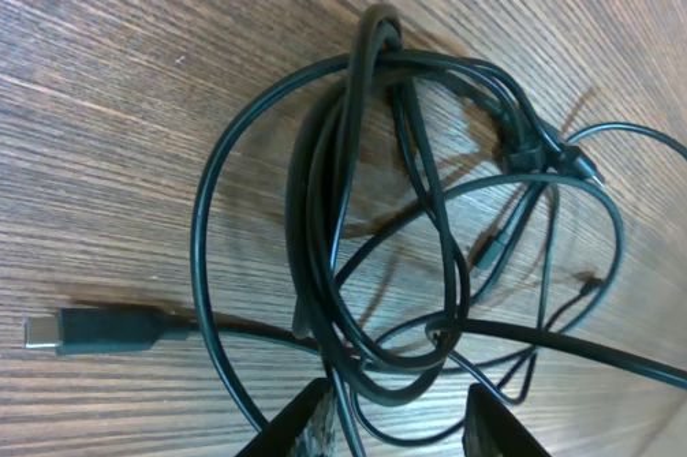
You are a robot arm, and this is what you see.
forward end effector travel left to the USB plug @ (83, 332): 2.4 cm
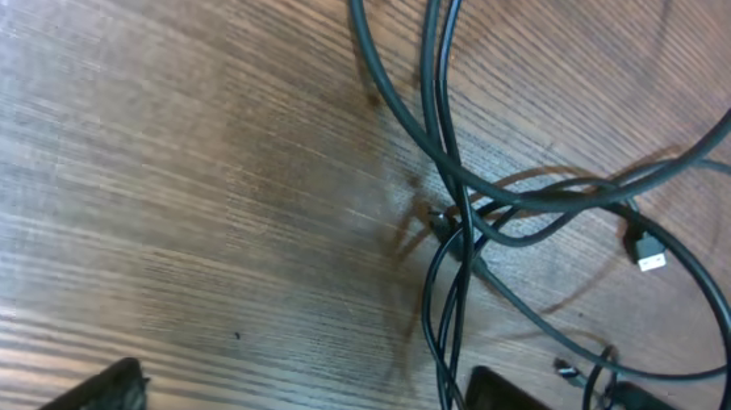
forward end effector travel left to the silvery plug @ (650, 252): 12.8 cm
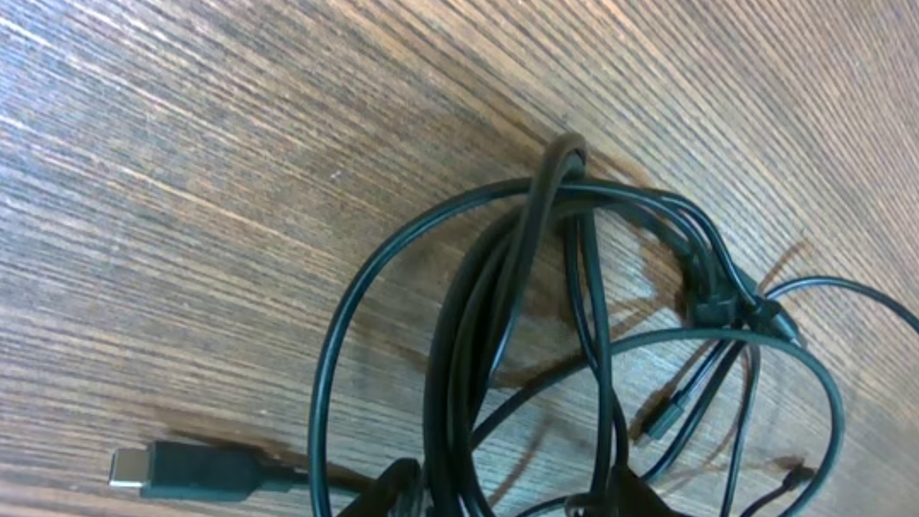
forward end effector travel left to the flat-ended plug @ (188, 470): 2.1 cm
